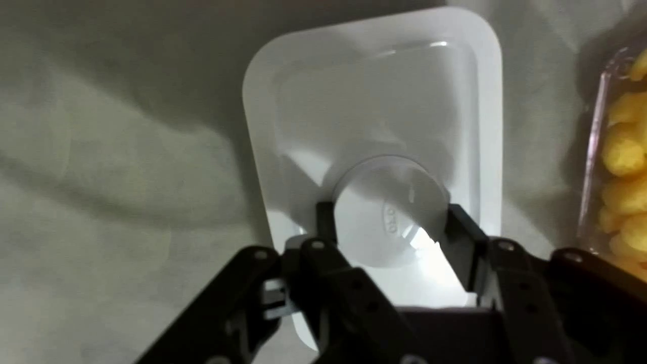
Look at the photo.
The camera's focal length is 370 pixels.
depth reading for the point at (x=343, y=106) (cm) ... 14.9
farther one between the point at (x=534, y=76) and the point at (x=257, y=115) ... point at (x=534, y=76)
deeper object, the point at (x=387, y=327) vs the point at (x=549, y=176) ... point at (x=549, y=176)
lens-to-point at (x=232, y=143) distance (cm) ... 19.7
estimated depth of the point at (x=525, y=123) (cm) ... 19.6
